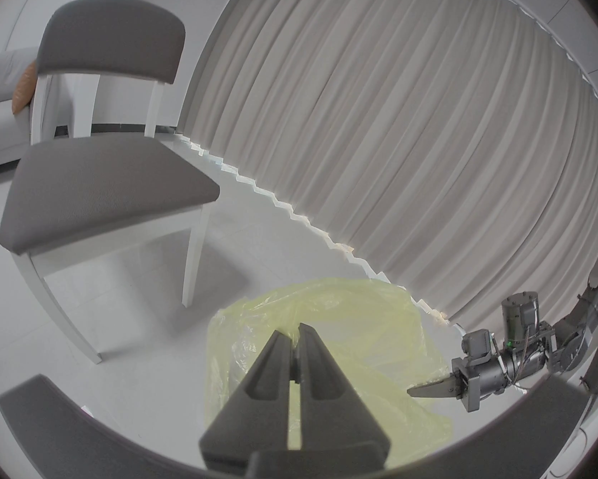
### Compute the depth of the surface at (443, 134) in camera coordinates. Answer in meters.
0.895

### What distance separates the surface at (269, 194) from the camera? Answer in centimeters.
160.8

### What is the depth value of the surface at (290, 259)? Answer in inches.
40.8

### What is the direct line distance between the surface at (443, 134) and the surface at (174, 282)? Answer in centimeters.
162.9

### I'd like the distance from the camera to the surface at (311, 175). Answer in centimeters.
133.4

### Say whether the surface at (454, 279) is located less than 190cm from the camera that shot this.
yes

